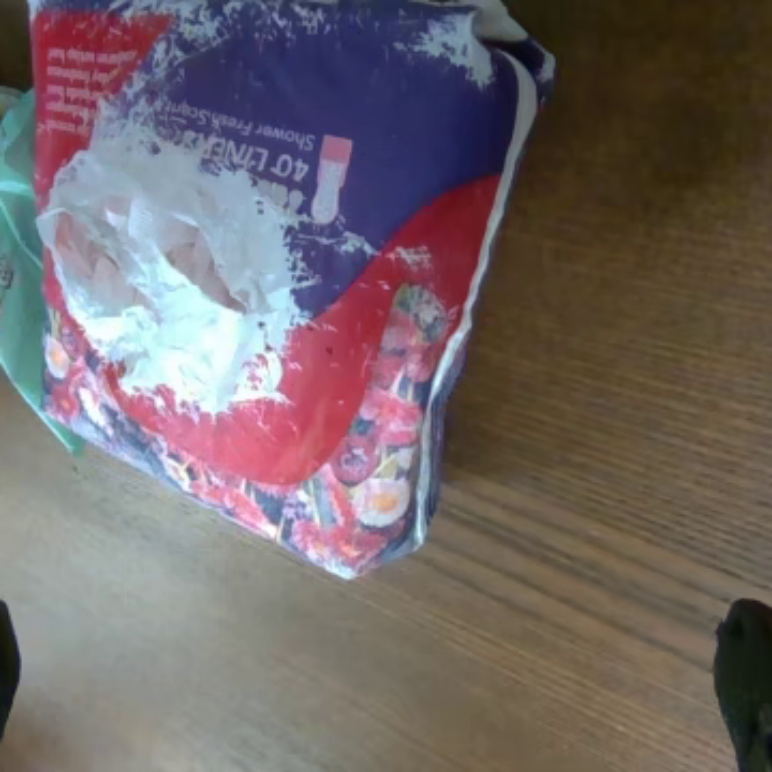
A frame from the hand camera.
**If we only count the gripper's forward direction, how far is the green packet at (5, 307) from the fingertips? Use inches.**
about 5.2 in

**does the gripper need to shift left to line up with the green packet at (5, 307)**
yes

